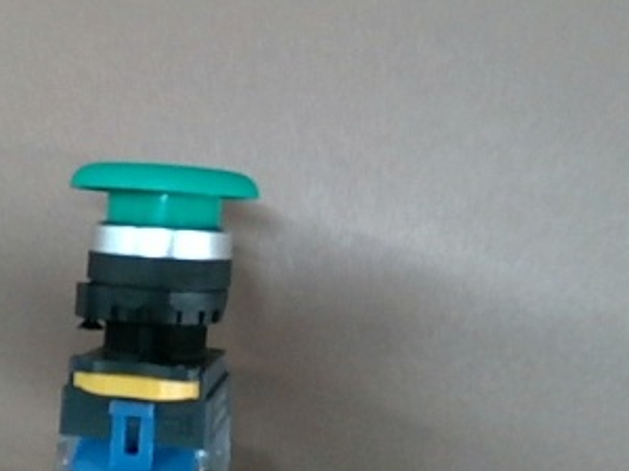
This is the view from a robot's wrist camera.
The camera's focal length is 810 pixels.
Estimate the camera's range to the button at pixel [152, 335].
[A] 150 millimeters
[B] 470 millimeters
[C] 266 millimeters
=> A
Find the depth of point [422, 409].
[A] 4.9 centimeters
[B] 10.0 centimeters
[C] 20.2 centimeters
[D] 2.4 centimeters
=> C
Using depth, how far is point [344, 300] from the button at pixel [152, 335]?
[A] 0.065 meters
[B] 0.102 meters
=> A
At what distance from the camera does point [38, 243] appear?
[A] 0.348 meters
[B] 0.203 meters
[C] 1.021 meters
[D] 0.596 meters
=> B
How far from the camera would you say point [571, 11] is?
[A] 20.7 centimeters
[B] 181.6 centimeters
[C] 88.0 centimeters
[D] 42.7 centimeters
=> A
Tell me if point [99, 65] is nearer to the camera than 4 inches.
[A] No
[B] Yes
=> A
